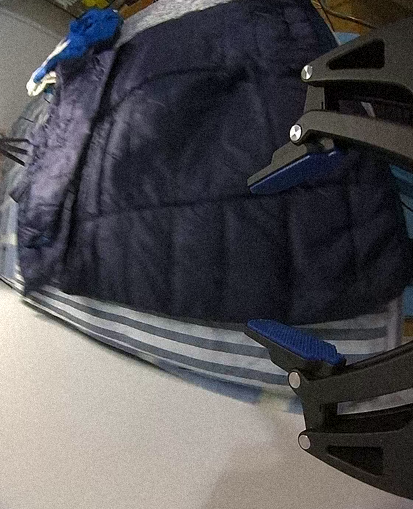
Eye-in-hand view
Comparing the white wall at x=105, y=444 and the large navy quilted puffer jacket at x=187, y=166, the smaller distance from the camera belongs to the white wall.
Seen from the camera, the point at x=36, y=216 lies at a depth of 33.6 cm.
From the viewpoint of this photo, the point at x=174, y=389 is 21.6 cm away.
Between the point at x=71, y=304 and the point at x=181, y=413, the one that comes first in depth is the point at x=181, y=413.
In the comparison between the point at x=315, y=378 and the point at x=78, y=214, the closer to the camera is the point at x=315, y=378.
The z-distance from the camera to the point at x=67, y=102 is 38.7 cm.
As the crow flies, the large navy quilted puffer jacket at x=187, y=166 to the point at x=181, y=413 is 24.7 cm.
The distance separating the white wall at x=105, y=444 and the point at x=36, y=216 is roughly 39.7 cm.
